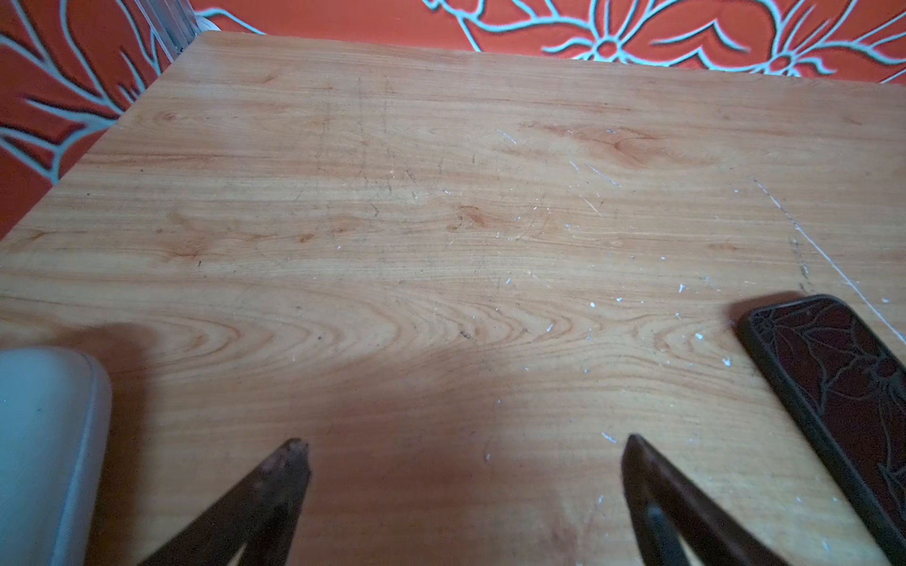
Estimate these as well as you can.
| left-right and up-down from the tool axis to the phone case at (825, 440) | 7.1 inches to the right, 2.0 inches down. |
